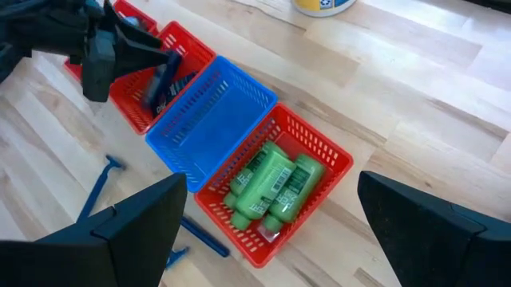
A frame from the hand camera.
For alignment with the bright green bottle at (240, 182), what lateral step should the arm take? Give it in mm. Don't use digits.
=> Left twenty-nine millimetres.
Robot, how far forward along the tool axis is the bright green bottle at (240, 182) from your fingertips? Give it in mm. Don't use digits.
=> One hundred eighty-nine millimetres.
